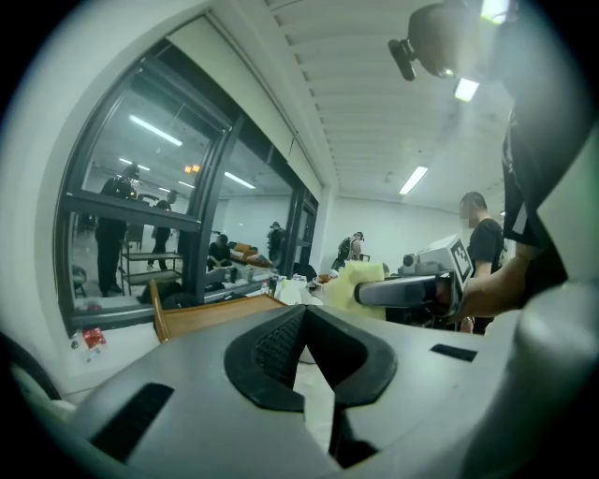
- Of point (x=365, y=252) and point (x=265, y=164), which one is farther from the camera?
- Point (x=365, y=252).
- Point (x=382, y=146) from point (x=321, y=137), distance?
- Approximately 1.04 meters.
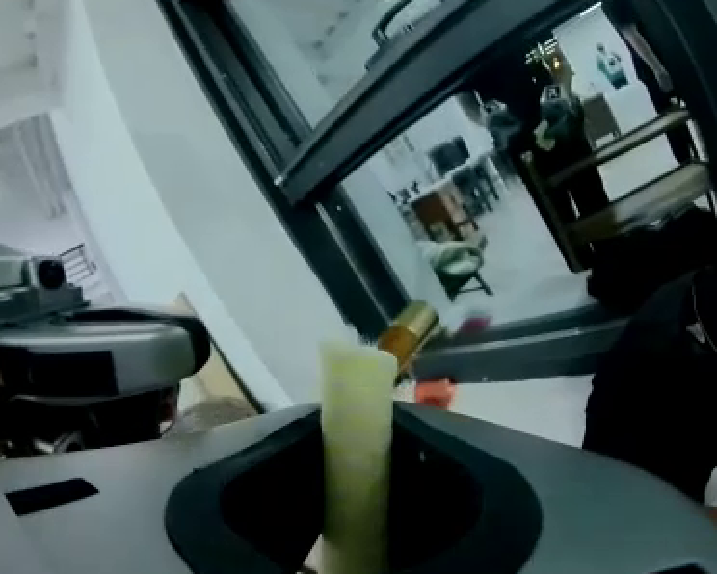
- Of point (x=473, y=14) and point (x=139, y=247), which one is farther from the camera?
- Point (x=139, y=247).
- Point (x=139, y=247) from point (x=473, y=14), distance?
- Approximately 1.20 meters.
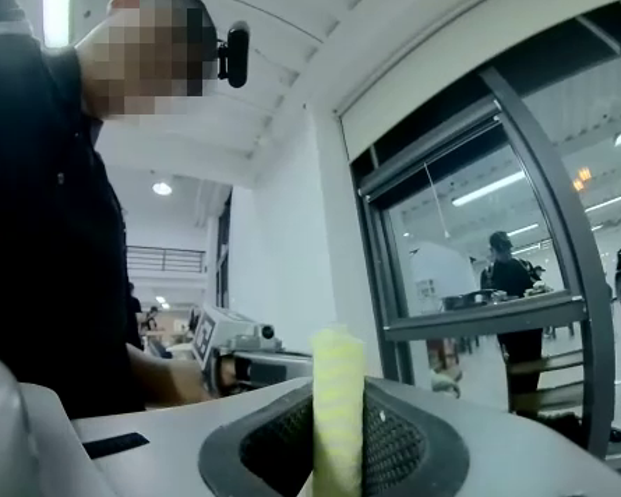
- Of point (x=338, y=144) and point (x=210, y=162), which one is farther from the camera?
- Point (x=210, y=162).
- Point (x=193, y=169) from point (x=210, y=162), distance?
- Approximately 0.19 meters.
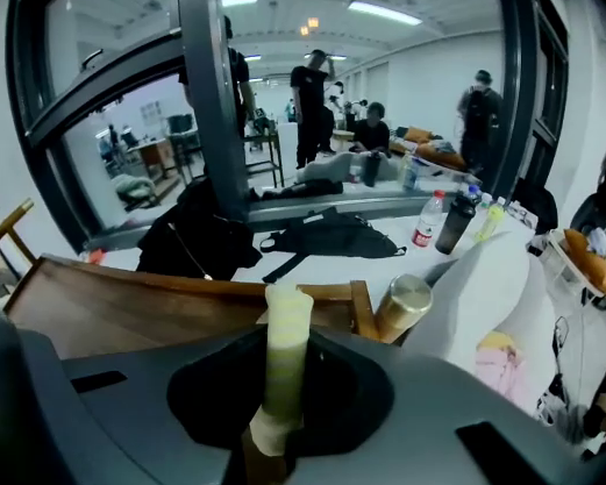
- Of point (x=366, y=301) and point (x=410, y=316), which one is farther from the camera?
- Point (x=366, y=301).
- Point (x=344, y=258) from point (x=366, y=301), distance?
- Approximately 0.45 meters.
